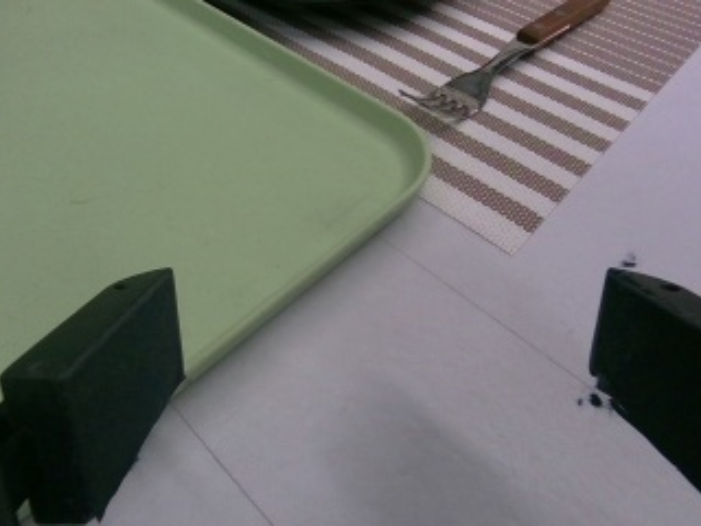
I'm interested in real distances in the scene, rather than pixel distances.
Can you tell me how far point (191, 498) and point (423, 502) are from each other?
6.1 centimetres

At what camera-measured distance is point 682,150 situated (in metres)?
0.227

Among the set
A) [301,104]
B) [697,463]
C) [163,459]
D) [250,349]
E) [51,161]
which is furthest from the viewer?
[301,104]

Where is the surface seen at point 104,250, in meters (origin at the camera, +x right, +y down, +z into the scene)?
(-0.088, -0.004, 0.167)

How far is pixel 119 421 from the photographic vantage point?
70 mm

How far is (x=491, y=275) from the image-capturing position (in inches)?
6.84

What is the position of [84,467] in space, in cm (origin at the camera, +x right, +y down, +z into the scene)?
(-3.5, 2.7, 6.1)

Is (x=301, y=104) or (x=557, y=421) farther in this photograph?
(x=301, y=104)

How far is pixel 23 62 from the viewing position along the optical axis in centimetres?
23.3

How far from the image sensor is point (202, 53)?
0.245 metres

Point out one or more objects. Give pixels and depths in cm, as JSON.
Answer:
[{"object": "fork", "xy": [489, 71], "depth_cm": 25.2}]

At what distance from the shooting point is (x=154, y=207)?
0.182 metres

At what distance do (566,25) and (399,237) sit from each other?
19.3 cm

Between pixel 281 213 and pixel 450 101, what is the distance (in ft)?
0.354

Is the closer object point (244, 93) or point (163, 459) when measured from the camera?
point (163, 459)

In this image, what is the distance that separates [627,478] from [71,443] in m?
0.141

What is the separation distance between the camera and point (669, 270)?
0.182 metres

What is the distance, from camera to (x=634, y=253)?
18.5cm
